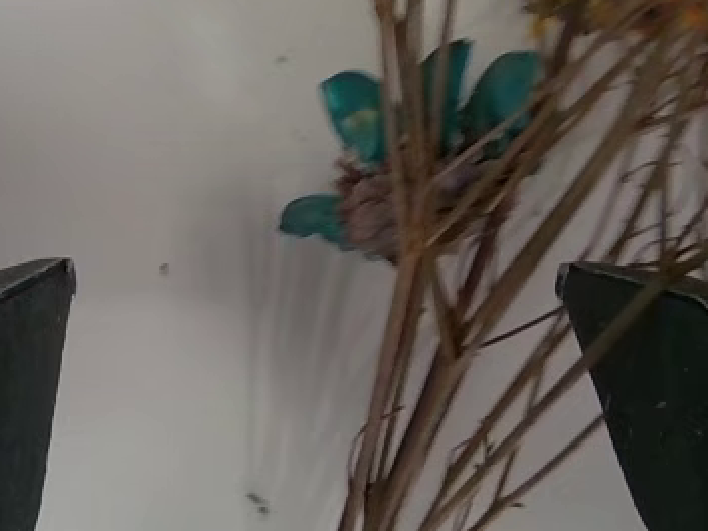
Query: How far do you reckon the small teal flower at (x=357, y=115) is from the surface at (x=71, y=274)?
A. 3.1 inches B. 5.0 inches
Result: A.
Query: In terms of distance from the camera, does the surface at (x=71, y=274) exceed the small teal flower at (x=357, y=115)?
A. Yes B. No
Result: B.
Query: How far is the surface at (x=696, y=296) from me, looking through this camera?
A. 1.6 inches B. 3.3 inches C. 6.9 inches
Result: B.
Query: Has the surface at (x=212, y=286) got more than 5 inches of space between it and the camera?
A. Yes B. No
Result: A.
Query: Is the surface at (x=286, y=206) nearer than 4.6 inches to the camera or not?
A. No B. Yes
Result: A.
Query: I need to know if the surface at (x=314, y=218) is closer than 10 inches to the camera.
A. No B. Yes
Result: B.
